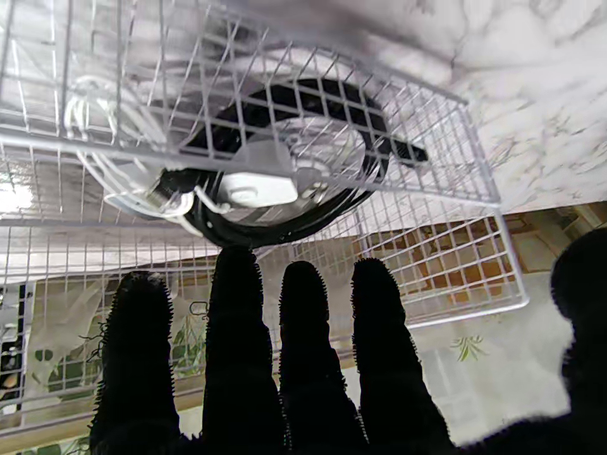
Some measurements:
- distance camera to point (98, 229): 0.390 m
- farther-by point (38, 191) vs point (409, 26): 0.105 m
- point (543, 376) behind point (87, 240) (depth): 0.298 m
- distance camera to point (339, 338): 0.740 m
- point (531, 328) depth (from camera): 0.769 m
- point (409, 26) → point (543, 376) length: 0.826 m
